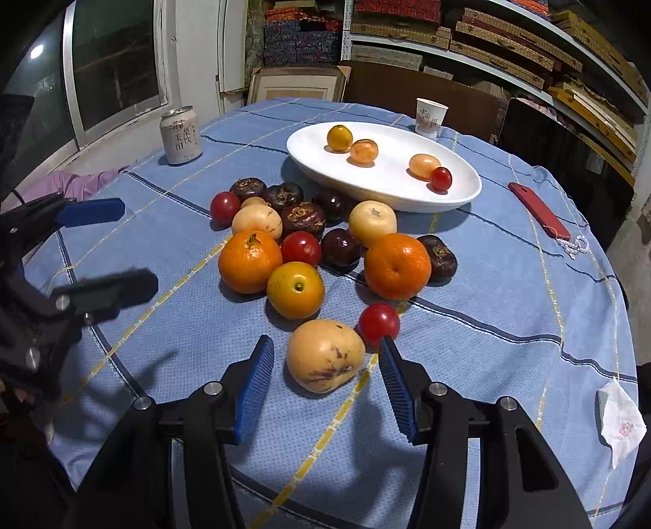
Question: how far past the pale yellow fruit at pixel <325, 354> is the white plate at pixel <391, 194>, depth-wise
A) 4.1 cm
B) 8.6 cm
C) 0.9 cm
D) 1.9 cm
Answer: B) 8.6 cm

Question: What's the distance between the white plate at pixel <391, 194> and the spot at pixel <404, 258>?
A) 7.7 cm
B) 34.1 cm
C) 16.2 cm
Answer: A) 7.7 cm

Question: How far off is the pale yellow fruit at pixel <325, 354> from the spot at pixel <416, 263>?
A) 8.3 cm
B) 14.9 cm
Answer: A) 8.3 cm

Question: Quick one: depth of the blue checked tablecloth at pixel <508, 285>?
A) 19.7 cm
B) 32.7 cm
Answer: A) 19.7 cm

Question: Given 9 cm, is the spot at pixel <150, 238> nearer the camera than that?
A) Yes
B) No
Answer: B) No

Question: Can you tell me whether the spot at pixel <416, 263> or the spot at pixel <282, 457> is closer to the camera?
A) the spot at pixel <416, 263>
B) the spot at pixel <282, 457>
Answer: B) the spot at pixel <282, 457>

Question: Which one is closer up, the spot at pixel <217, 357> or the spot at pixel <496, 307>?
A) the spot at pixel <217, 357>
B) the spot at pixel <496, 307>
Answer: A) the spot at pixel <217, 357>

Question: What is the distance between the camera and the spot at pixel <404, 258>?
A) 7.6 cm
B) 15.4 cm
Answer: B) 15.4 cm

